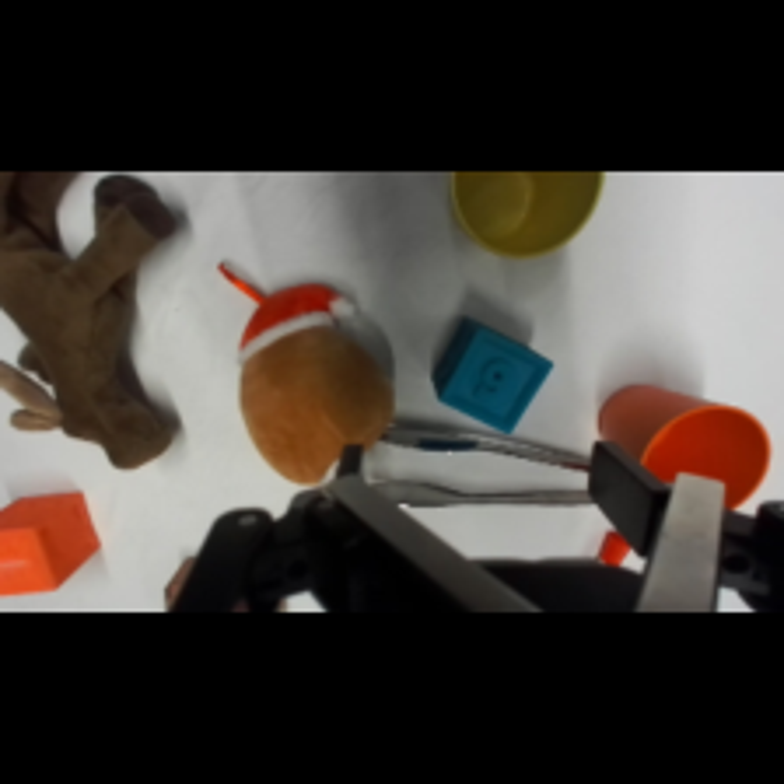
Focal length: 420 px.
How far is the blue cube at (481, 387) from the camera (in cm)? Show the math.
Real span ~ 5.7 cm
Edges: (467, 415), (508, 337)
Span in pixels = sqrt((508 - 467)**2 + (415 - 337)**2) = 88 px
Distance = focal length * real span / span in pixels = 420 * 5.7 / 88 = 27.2 cm
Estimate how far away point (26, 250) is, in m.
0.262
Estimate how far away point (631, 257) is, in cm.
29.9
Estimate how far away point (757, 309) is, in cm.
30.9
